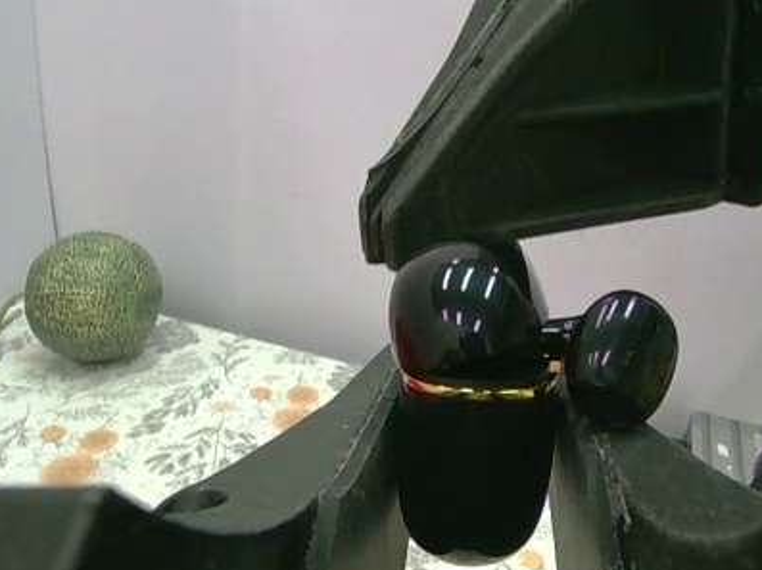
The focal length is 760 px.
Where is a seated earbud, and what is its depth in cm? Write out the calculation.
Pixel: (620, 361)
Opposite edges: (565, 359), (676, 359)
Size in pixels = 676 − 565 = 111 px
Physical size ≈ 1.5 cm
Distance = focal length × physical size / size in pixels = 760 × 1.5 / 111 = 10.3 cm
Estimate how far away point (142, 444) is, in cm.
61.9
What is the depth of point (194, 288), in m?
0.852
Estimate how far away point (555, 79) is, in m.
0.147
